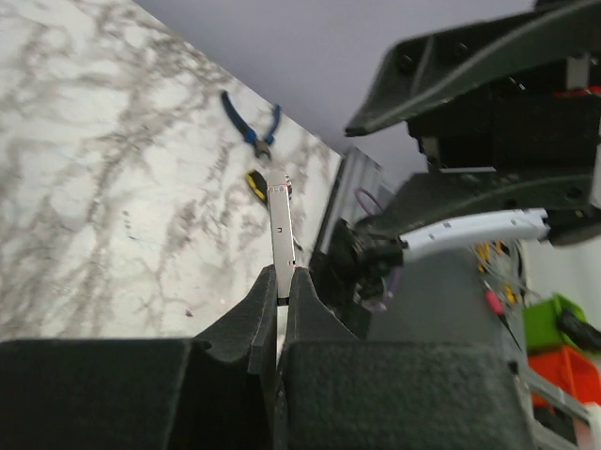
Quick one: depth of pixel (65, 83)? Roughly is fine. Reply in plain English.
From the look of it, pixel (65, 83) is 510 mm from the camera.
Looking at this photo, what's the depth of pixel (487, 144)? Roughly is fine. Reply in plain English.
Seen from the camera, pixel (487, 144) lies at a depth of 222 mm.
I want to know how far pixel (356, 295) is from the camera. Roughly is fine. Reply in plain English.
From where the picture was taken, pixel (356, 295) is about 633 mm away.
